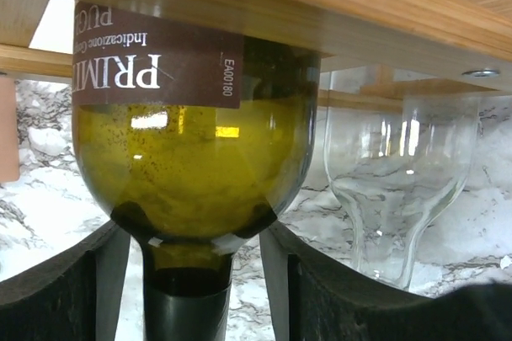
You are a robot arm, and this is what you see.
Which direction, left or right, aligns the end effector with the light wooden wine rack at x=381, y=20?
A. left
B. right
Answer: B.
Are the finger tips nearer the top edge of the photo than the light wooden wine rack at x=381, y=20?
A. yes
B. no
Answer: B.
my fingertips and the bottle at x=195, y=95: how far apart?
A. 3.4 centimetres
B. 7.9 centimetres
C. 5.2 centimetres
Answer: B.
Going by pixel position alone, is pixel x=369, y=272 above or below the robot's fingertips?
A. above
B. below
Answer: B.
